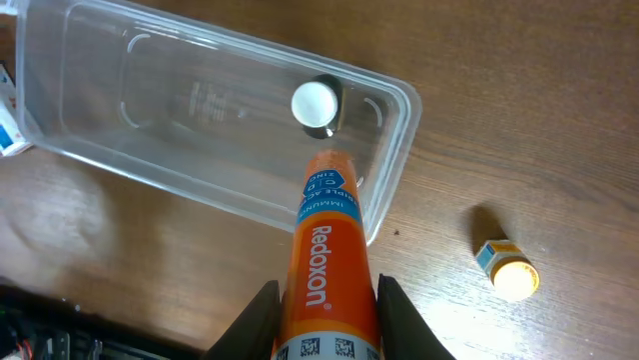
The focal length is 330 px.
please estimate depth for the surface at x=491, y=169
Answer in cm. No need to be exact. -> The surface at x=491, y=169 sits about 32 cm away.
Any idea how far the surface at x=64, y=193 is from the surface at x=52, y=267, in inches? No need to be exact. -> Best guess: 4 in.
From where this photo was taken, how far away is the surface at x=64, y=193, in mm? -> Looks like 404 mm.
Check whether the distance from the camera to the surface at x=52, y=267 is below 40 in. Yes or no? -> Yes
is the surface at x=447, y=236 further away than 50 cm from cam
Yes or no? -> No
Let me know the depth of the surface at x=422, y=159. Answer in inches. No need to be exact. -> Looks like 13 in.
